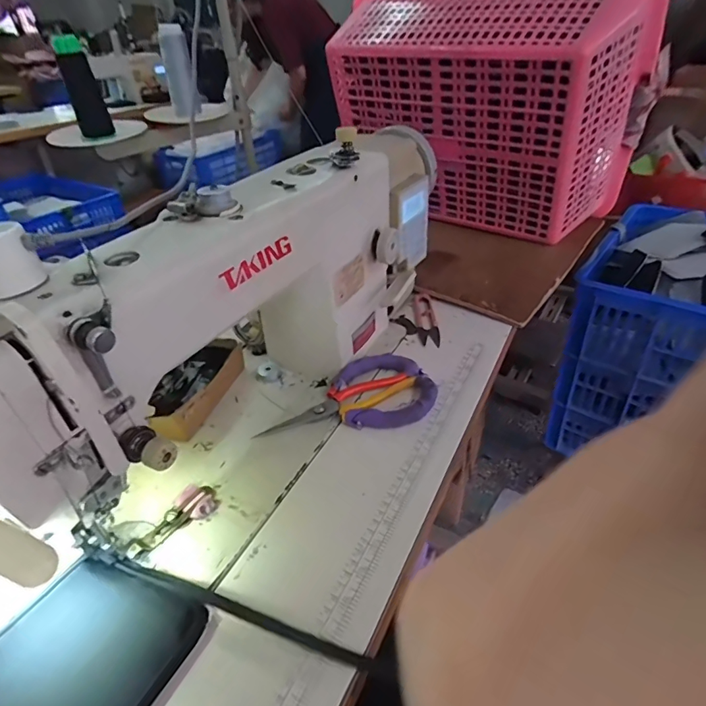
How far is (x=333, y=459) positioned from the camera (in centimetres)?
43.4

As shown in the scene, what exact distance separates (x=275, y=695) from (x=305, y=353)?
314mm

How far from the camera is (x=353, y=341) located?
53.3cm

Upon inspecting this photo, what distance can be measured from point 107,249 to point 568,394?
856 millimetres

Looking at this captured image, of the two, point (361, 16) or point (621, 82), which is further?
point (361, 16)

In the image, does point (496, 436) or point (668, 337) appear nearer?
point (668, 337)

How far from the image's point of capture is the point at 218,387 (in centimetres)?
48.0

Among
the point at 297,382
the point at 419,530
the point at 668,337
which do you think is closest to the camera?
the point at 419,530

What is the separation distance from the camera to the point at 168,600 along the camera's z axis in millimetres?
329

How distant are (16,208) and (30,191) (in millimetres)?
398

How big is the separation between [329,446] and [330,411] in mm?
42

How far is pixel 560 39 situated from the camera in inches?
22.87

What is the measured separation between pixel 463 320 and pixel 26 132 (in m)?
2.469

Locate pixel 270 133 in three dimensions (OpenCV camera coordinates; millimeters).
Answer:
(-479, -1269, 2652)

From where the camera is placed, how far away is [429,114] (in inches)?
28.83

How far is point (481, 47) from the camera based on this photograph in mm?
626

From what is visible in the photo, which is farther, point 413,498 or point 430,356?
point 430,356

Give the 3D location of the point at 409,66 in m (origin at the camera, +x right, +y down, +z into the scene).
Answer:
(0.086, -0.436, 0.699)

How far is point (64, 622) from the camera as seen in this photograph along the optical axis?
12.60 inches

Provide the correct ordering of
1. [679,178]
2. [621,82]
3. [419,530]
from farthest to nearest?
[679,178] → [621,82] → [419,530]

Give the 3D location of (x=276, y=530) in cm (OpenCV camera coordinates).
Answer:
(-6.3, 14.8, 37.8)

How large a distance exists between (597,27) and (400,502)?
79.2 cm

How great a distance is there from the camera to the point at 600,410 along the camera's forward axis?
88.1cm
